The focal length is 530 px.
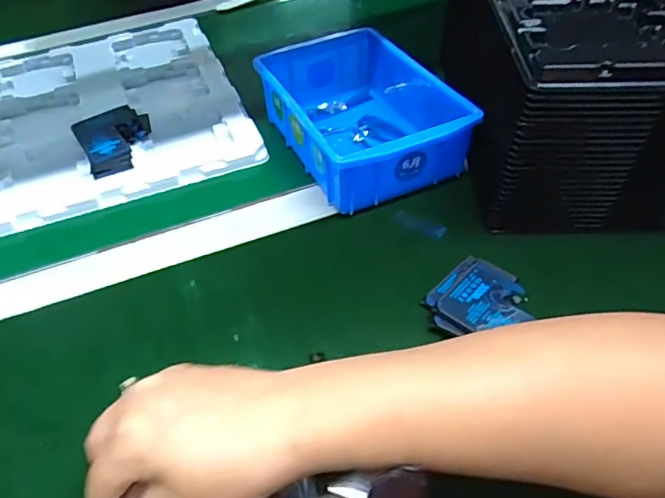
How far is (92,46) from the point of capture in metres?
0.674

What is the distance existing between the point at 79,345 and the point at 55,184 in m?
0.191

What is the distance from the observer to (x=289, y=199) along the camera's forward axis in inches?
18.50

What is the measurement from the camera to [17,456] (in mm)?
317

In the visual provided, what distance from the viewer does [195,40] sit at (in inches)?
26.20

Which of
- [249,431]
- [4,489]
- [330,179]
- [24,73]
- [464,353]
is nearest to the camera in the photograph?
[249,431]

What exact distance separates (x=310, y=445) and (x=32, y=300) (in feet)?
0.947

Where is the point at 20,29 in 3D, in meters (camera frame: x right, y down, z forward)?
(-0.436, -0.307, 0.710)

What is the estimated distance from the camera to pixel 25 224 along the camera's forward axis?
17.84 inches

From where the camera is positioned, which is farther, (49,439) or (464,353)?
(49,439)

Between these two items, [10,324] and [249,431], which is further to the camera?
[10,324]

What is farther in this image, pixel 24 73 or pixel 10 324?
pixel 24 73

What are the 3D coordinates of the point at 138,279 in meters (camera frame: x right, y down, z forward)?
(-0.154, 0.024, 0.409)

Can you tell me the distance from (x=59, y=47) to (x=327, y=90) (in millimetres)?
380

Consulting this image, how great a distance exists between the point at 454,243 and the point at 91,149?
0.334 meters

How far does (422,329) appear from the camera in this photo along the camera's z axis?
1.222 feet

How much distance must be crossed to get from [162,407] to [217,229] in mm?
231

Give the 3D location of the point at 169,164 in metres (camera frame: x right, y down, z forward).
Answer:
(-0.156, -0.081, 0.499)

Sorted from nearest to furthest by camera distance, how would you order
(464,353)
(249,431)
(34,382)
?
(249,431), (464,353), (34,382)

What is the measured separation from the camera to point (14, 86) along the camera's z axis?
62.6 centimetres

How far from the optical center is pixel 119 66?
0.642 metres

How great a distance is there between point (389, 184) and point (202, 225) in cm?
16.2

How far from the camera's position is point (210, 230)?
1.448 feet
